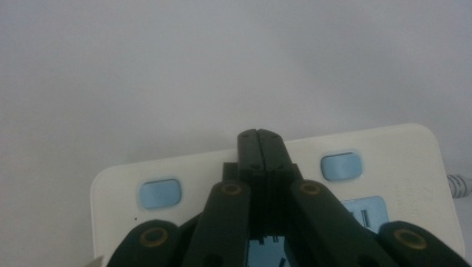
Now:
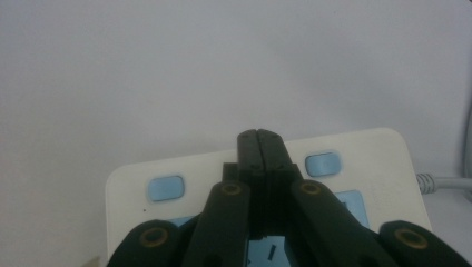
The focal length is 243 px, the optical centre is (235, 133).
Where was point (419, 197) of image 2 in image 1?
[450, 203]
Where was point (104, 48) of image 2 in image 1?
[87, 27]
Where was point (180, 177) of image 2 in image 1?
[176, 180]
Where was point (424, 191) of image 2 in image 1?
[455, 195]
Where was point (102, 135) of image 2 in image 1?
[89, 128]
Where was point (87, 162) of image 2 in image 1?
[72, 159]
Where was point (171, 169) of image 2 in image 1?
[166, 171]
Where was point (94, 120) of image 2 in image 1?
[78, 111]
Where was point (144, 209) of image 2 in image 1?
[135, 217]
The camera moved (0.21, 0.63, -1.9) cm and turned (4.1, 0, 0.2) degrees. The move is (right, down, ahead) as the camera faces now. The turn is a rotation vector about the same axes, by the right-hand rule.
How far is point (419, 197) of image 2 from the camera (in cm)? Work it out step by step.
In image 1: (450, 203)
Lens distortion: small
Without the rotation = (450, 203) rotated by (-4.1, 0, -0.2) degrees = (455, 221)
Disparity in x = 455 - 419 = 36 px
Pixels from centre = 455 - 235 = 220 px
Depth = (focal length * move right - pixels from centre * move ahead) / disparity = (243 * 0.21 - 220 * (-1.9)) / 36 = (51.03 - (-418)) / 36 = 469.03 / 36 = 13.0 cm
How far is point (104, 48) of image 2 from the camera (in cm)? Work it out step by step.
In image 1: (87, 27)
Lens distortion: small
Without the rotation = (87, 27) rotated by (-4.1, 0, -0.2) degrees = (91, 48)
Disparity in x = 91 - 104 = -13 px
Pixels from centre = 91 - 235 = -144 px
Depth = (focal length * move right - pixels from centre * move ahead) / disparity = (243 * 0.21 - (-144) * (-1.9)) / (-13) = (51.03 - 273.6) / (-13) = -222.57 / (-13) = 17.1 cm
